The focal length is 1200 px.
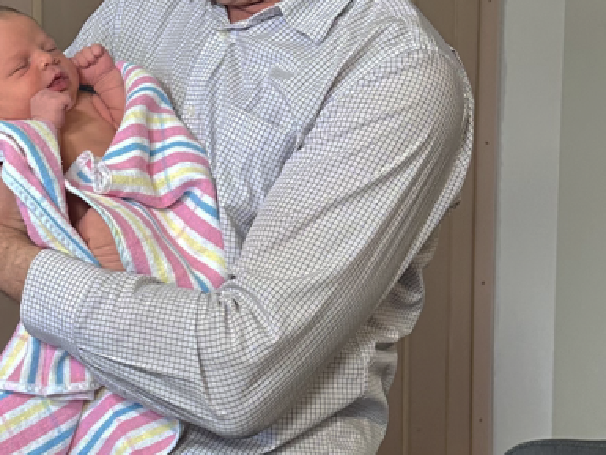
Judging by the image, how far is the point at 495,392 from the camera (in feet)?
11.0

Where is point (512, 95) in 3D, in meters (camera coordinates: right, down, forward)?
(0.57, -0.36, 3.27)

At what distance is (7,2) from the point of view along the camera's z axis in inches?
83.8

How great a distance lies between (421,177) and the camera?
126cm

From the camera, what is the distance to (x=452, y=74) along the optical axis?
1.32m

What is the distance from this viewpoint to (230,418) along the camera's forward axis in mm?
1163

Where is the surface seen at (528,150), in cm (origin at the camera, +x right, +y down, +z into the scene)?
(61, -21, 328)

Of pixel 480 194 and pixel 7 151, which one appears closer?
pixel 7 151

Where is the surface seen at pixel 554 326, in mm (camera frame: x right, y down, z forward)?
(682, 268, 3322)

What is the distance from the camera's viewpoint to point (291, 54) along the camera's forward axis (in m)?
1.36

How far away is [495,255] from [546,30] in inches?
24.6

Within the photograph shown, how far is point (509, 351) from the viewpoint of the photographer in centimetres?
334

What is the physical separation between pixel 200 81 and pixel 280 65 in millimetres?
137

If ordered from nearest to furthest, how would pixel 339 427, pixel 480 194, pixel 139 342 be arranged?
pixel 139 342 → pixel 339 427 → pixel 480 194

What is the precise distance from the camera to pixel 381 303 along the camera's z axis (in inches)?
53.4

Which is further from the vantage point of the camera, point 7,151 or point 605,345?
point 605,345

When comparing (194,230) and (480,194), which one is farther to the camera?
(480,194)

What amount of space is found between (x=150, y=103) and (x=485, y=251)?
2.03 m

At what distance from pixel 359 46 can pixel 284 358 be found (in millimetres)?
361

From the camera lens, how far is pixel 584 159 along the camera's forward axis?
3368mm

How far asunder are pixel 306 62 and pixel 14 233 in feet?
1.23

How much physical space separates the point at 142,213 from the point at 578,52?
227 cm

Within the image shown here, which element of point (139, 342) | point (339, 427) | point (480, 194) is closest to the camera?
point (139, 342)
